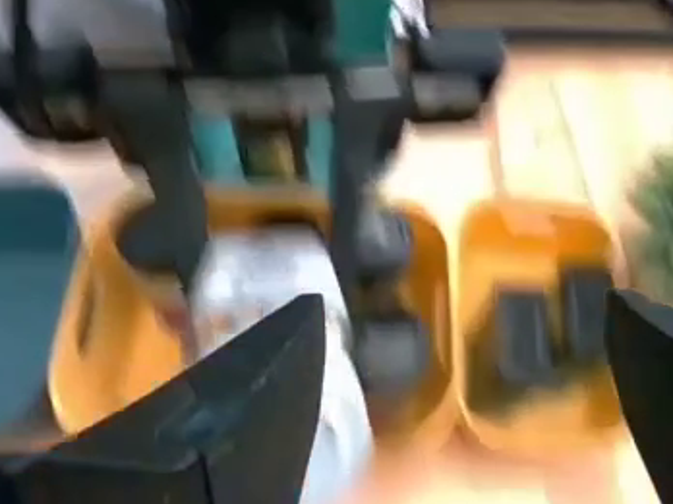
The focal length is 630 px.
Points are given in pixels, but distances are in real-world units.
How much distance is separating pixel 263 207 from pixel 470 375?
15.6 cm

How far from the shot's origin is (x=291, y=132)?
1.244ft

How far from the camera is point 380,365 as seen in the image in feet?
0.99

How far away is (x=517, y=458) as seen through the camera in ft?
1.26

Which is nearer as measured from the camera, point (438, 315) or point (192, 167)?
point (192, 167)

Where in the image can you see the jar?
[269, 306]

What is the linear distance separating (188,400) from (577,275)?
1.039ft

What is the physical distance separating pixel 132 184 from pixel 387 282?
0.755 ft

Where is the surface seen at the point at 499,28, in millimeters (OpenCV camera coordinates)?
(145, -198, 537)

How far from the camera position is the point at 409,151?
0.49m

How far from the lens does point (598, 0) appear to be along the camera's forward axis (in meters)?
0.56

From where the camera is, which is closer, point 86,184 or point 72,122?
point 72,122

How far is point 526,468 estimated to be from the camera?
381 millimetres

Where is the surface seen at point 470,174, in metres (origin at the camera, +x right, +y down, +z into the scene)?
(0.105, -0.060, 0.483)

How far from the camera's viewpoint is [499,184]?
18.86 inches

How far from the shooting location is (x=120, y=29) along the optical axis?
20.41 inches

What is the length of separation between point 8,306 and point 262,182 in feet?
0.59
